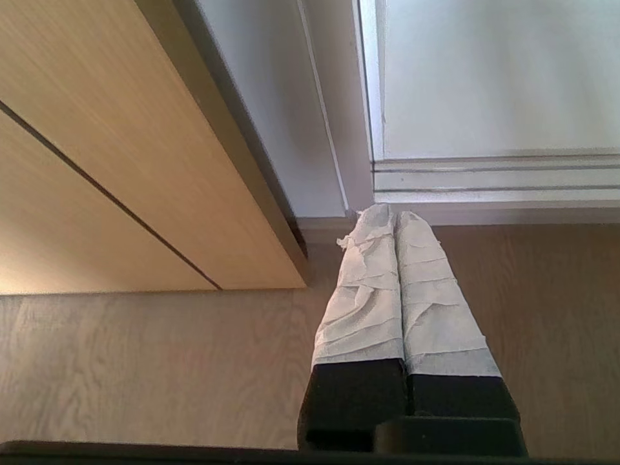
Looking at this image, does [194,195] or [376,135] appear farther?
[376,135]

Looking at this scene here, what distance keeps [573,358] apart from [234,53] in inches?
25.34

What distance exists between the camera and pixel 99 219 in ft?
1.701

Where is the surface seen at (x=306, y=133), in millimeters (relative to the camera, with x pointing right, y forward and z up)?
(-4, 533, 123)

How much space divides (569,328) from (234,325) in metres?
0.552

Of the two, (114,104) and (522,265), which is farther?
(522,265)

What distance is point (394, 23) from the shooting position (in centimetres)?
90.1

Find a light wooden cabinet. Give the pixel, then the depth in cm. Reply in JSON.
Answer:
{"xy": [66, 162], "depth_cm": 41.6}

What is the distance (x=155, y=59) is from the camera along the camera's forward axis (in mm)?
297

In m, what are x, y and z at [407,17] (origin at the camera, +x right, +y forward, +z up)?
(0.210, 0.903, 0.464)

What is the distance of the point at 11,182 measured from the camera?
17.83 inches

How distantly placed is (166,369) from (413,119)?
2.017 ft

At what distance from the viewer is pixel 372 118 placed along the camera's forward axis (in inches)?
26.56

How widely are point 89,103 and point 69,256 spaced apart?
35.7 cm

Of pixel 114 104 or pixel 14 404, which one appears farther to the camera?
pixel 14 404

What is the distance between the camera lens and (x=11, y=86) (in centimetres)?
33.0

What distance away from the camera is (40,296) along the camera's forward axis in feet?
2.673

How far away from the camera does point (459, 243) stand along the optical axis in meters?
0.741
